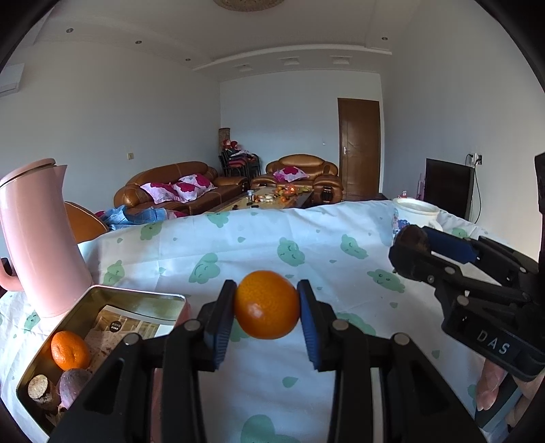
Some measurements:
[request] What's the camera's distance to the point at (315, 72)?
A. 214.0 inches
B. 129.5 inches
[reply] B.
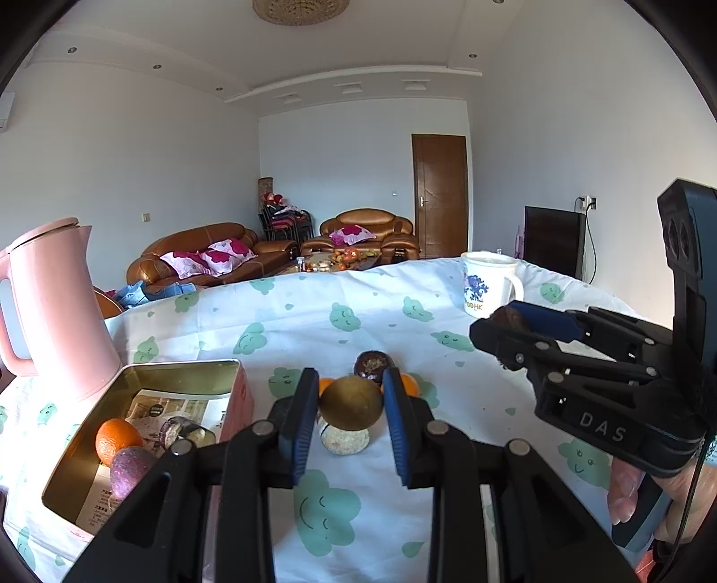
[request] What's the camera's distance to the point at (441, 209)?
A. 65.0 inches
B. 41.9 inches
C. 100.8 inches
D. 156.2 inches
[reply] D.
